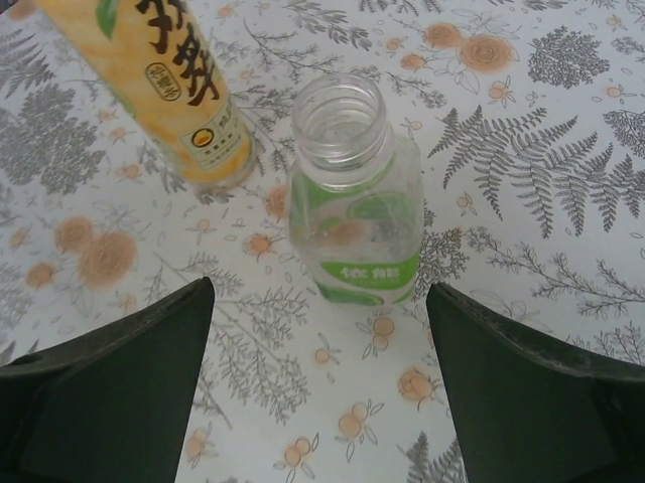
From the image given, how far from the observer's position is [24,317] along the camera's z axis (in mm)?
290

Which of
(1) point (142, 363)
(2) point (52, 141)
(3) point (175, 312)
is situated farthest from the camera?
(2) point (52, 141)

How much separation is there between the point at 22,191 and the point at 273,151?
0.736 ft

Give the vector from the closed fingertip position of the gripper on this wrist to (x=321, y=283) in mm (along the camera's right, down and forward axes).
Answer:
(0, 3, 52)

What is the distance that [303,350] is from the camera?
9.81 inches

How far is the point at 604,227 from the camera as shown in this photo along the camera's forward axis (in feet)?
0.82

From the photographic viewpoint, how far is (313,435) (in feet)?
0.75

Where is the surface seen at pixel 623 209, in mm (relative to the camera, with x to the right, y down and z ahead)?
(193, -19, 253)

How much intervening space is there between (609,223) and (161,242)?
1.011 feet

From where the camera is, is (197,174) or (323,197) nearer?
(323,197)

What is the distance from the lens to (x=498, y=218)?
264 mm

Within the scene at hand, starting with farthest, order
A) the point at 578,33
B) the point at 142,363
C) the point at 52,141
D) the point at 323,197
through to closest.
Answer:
the point at 52,141
the point at 578,33
the point at 323,197
the point at 142,363

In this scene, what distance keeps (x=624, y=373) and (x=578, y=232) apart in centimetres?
21.9

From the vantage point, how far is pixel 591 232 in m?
0.25

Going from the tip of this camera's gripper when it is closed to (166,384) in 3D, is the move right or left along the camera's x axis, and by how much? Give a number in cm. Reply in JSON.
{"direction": "left", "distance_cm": 4.1}

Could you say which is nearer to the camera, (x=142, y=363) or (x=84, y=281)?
(x=142, y=363)

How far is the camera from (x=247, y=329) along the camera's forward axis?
26.0 centimetres

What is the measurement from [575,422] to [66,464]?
8.7 cm

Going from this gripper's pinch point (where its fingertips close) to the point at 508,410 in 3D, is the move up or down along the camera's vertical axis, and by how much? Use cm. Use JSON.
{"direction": "down", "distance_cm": 1.8}

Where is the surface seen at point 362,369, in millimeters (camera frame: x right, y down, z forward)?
(23, 79, 239)

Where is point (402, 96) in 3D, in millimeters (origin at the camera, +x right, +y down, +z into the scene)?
(63, -115, 317)

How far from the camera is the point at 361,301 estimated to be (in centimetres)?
21.9

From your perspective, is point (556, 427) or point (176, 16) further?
point (176, 16)

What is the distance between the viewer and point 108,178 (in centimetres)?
33.0

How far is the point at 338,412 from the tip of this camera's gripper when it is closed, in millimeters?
117

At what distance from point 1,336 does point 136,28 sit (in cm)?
24.9

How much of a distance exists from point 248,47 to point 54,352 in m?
0.35
